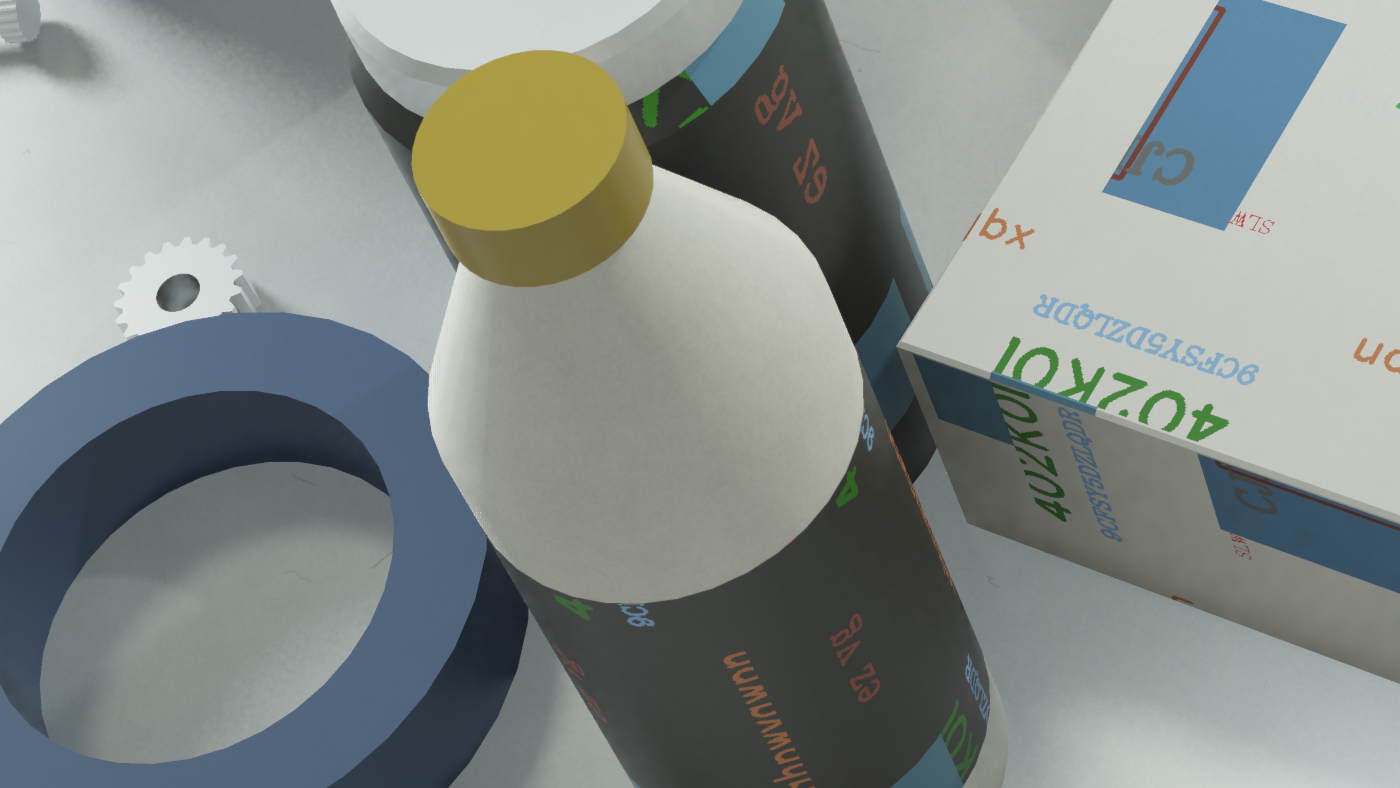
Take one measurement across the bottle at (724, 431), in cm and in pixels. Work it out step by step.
Actual size ≈ 6.0 cm
Opposite edges: (484, 533), (865, 373)
Size in the image = √((865 - 484)² + (533 - 373)²) = 413 px
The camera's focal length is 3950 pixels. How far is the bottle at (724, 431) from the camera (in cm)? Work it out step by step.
Distance = focal length × actual size / size in the image = 3950 × 6.0 / 413 = 57.4 cm
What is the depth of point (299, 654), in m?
0.704
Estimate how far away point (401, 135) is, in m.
0.601
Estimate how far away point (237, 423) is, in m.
0.720
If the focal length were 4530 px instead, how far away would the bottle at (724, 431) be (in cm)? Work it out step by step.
Distance = focal length × actual size / size in the image = 4530 × 6.0 / 413 = 65.8 cm
